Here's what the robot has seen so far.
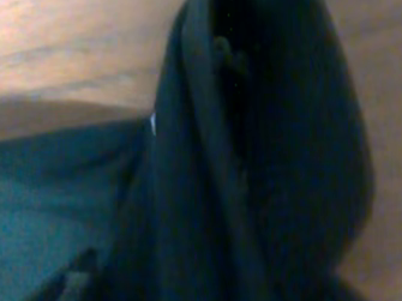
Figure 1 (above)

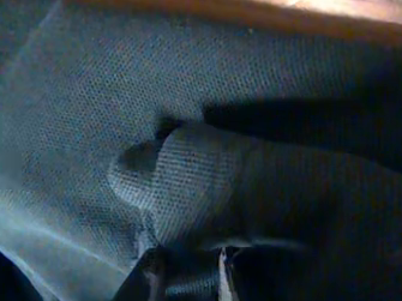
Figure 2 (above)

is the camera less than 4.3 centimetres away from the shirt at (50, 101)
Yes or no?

no

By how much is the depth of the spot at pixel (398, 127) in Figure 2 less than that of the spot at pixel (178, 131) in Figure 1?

3 centimetres

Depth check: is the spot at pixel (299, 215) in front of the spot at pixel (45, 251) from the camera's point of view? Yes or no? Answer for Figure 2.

yes

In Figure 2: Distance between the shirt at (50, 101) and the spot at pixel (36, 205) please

3 centimetres

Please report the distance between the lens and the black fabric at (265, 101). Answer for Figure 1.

9 centimetres

